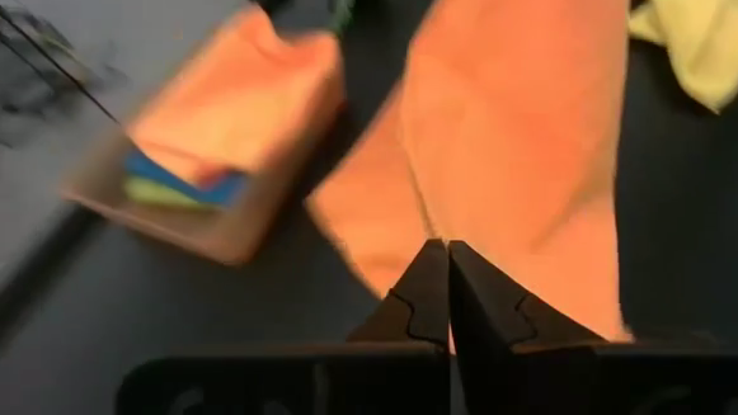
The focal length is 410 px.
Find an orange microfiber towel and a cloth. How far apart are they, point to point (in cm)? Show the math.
Orange microfiber towel: pixel (224, 121), depth: about 40.8 cm
Cloth: pixel (727, 34), depth: about 41.0 cm
Offset across the image: about 51.2 cm
Depth offset = 41.0 - 40.8 = 0.2 cm
Straight-line distance = sqrt(offset across the image^2 + depth offset^2) = sqrt(51.2^2 + 0.2^2) = 51.2 cm
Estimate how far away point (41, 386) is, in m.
0.340
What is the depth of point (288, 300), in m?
0.356
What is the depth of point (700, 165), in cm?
37.7
